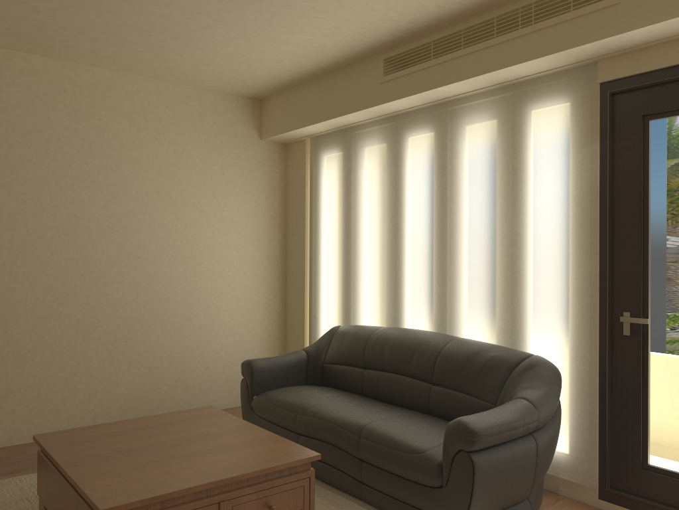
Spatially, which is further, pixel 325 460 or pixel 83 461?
pixel 325 460

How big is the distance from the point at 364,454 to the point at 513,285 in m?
1.45

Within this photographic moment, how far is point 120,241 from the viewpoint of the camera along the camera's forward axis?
16.3 feet

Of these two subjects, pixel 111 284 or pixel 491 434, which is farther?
pixel 111 284

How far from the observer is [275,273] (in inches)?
234

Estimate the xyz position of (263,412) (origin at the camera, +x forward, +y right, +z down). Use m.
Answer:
(4.28, -0.55, 1.14)

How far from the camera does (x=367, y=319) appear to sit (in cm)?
499

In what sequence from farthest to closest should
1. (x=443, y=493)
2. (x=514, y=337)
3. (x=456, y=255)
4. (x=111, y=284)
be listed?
(x=111, y=284) > (x=456, y=255) > (x=514, y=337) > (x=443, y=493)

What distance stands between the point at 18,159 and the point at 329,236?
8.50 ft

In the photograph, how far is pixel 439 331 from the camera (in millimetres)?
4355

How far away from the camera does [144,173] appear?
16.8 feet

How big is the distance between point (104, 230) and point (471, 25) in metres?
3.27

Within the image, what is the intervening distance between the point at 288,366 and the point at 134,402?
4.77 feet

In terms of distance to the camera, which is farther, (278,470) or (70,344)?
(70,344)

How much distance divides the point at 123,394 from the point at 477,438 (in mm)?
3318

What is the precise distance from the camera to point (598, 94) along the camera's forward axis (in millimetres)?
3432

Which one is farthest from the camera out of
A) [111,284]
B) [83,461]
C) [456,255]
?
[111,284]

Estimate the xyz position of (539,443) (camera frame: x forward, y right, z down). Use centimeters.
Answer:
(317, 108, 102)

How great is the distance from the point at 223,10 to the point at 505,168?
209 cm

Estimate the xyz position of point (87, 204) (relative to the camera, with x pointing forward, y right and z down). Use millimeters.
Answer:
(4810, -2064, -410)

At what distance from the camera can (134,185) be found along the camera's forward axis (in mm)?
5057

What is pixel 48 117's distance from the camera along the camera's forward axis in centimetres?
463

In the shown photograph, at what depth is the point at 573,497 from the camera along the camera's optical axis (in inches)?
139
